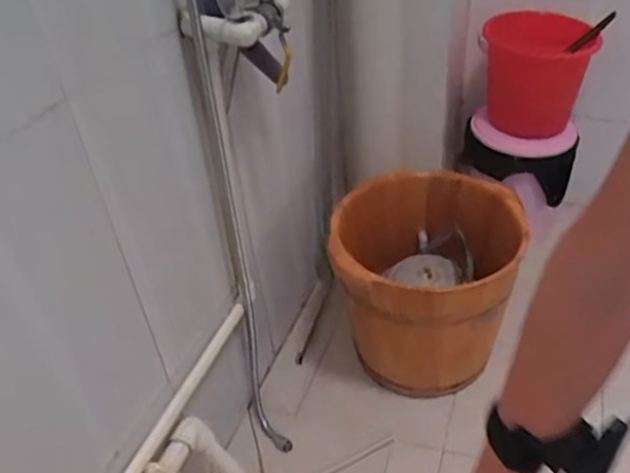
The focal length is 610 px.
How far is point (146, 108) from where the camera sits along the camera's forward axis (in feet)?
2.912

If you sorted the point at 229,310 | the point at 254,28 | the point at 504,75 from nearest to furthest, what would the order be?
the point at 254,28
the point at 229,310
the point at 504,75

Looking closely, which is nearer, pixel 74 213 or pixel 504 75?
pixel 74 213

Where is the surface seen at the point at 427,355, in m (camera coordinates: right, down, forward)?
(0.209, 0.223, 1.117)

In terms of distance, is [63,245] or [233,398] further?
[233,398]

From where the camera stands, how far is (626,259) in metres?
0.336

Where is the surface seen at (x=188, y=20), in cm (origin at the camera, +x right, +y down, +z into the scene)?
(-14.7, -26.0, 79.8)

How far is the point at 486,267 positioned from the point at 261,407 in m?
0.551

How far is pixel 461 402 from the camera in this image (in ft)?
3.791

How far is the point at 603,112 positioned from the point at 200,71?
93.9 cm

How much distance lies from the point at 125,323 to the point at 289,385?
377 millimetres

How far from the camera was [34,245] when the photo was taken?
819mm

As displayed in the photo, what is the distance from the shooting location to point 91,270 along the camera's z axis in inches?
35.25

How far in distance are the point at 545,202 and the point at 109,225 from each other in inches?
38.60

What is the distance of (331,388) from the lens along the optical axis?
120.3cm

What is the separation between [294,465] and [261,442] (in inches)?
2.83

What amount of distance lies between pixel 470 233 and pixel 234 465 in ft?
2.073

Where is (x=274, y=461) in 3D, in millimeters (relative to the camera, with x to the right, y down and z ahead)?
(-68, 398, 1090)

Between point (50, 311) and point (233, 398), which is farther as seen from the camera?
point (233, 398)

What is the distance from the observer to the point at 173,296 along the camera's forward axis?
1012 mm

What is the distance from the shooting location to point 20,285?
0.840 metres

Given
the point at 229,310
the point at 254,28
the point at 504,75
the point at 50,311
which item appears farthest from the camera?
the point at 504,75

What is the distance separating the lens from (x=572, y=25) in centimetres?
142.6
